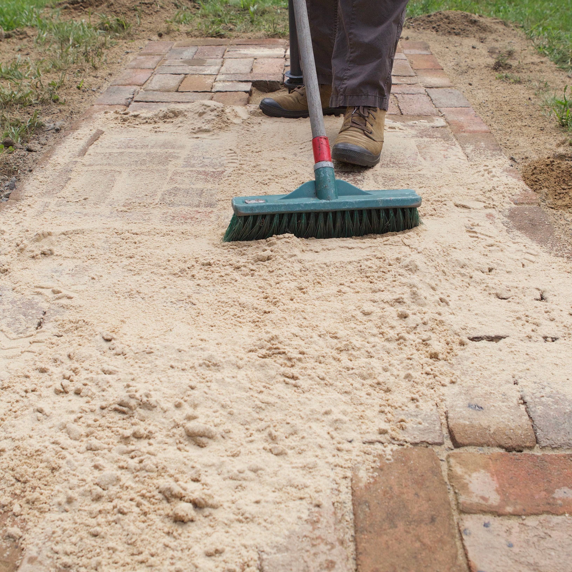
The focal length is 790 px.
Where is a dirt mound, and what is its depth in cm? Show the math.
Location: (451, 23)
Endpoints: (407, 21), (491, 28)
Apparent size = √((491 - 407)² + (28 - 21)²) = 84 px
Real size ≈ 32.6 cm
Depth = focal length × real size / apparent size = 790 × 32.6 / 84 = 306.6 cm
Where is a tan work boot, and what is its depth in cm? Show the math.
Location: (298, 103)
Endpoints: (259, 106), (344, 107)
Apparent size = √((344 - 259)² + (107 - 106)²) = 85 px
Real size ≈ 23.0 cm
Depth = focal length × real size / apparent size = 790 × 23.0 / 85 = 213.8 cm
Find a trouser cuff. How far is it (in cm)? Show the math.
Location: (358, 101)
Endpoints: (329, 99), (389, 102)
Apparent size = √((389 - 329)² + (102 - 99)²) = 60 px
Real size ≈ 14.4 cm
Depth = focal length × real size / apparent size = 790 × 14.4 / 60 = 189.6 cm
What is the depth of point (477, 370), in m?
1.302
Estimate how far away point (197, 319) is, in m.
1.384
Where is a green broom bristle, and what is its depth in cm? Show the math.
Location: (322, 223)
Endpoints: (227, 228), (420, 220)
Apparent size = √((420 - 227)² + (228 - 220)²) = 193 px
Real size ≈ 38.5 cm
Depth = focal length × real size / apparent size = 790 × 38.5 / 193 = 157.6 cm
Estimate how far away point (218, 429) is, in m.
1.210
